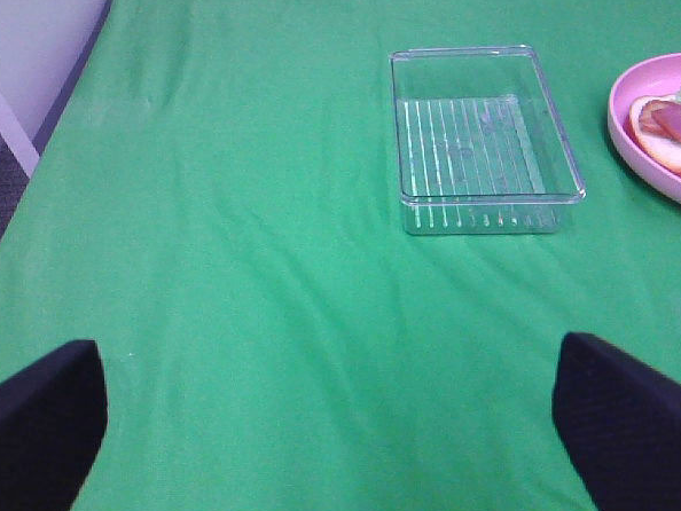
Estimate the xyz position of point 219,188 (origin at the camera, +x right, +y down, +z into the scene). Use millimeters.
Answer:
(-106, -59, 493)

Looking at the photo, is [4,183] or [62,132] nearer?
[62,132]

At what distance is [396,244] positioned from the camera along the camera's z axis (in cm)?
44.9

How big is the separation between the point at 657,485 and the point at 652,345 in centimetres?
34.1

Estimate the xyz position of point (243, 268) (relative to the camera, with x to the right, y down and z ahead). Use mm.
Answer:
(-75, 10, 439)

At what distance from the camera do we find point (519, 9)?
2.140ft

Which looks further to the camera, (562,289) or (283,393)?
(562,289)

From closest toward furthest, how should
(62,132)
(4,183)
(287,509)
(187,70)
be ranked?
(287,509) → (62,132) → (187,70) → (4,183)

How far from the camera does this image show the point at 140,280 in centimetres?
43.6

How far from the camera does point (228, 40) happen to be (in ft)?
2.076

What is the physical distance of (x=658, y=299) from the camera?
414mm

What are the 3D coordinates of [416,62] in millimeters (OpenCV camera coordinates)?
(72, -184, 533)

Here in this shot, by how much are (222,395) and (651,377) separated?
316 millimetres

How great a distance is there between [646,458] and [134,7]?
0.742 m

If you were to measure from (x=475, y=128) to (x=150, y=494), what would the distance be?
39.9 centimetres

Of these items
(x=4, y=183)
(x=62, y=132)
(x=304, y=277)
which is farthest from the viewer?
(x=4, y=183)

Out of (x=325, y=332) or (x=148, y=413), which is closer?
(x=148, y=413)

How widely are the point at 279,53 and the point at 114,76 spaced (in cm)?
17.9

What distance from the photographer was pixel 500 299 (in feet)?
1.368

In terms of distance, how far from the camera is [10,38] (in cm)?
54.4

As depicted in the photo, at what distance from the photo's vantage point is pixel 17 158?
615 millimetres

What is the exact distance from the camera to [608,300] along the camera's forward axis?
414mm

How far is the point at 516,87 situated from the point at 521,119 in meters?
0.037
